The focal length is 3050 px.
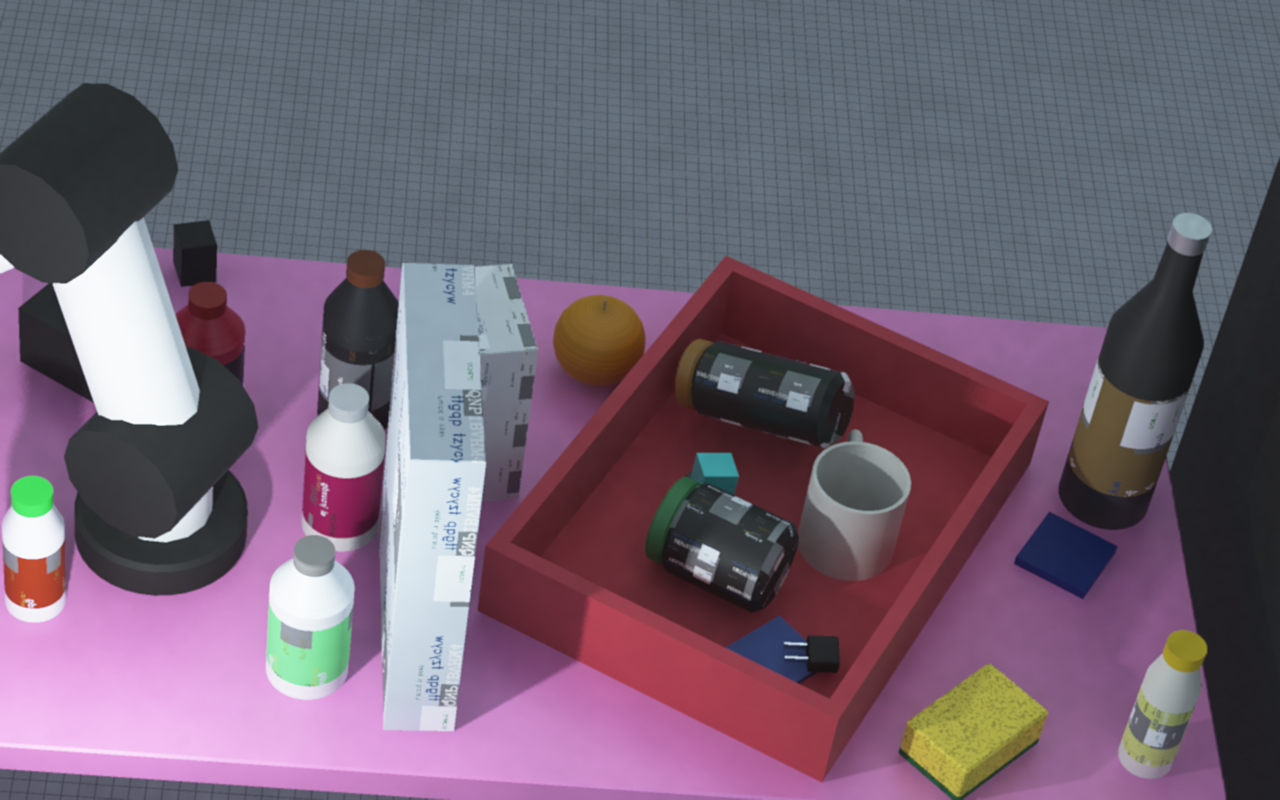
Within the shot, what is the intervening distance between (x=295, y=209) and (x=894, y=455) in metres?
1.36

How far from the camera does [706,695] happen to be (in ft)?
7.49

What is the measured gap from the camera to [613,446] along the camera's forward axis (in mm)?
2454

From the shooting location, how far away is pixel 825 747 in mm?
2251

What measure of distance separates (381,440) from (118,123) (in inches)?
13.29

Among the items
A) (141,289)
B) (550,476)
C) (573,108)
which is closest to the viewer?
(141,289)

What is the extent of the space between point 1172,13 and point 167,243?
4.654 ft

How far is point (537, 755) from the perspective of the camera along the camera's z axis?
2.26m

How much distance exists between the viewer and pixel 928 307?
3.62 m

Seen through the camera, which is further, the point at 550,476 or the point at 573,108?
the point at 573,108

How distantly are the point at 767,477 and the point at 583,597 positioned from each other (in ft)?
0.88

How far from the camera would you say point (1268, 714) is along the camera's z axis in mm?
2457

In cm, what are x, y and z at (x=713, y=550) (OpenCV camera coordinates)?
(5.6, 11.6, 234.2)

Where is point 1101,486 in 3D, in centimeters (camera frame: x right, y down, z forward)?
(37.4, 7.0, 246.8)

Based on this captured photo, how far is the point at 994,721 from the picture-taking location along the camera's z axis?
228.9 cm

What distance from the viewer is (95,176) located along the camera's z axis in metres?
2.12
